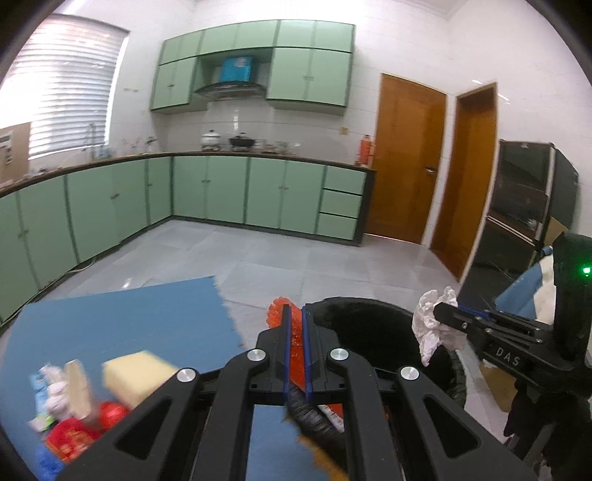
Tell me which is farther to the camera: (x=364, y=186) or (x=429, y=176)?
(x=429, y=176)

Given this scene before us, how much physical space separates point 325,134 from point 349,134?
0.267 meters

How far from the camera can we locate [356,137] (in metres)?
2.183

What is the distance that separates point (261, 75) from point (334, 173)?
1.514 m

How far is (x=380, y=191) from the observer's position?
2.372m

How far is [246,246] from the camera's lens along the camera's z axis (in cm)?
188.4

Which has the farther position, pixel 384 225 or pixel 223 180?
pixel 384 225

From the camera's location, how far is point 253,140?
208.6 cm

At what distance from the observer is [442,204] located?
217.1cm

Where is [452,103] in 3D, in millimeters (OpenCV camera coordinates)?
(1842, -1748, 1750)

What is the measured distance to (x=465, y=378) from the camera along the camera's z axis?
0.255 meters

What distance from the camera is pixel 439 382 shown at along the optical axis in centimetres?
30.2

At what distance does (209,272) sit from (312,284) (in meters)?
0.685

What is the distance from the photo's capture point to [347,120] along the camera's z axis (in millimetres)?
2124

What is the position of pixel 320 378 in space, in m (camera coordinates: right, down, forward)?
(0.008, 0.043, 0.069)

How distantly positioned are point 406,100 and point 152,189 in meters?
2.864

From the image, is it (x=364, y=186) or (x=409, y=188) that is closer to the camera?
(x=364, y=186)

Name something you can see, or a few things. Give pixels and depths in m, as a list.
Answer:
- blue mat (129, 318): 0.329 m
- yellow sponge (136, 374): 0.187 m
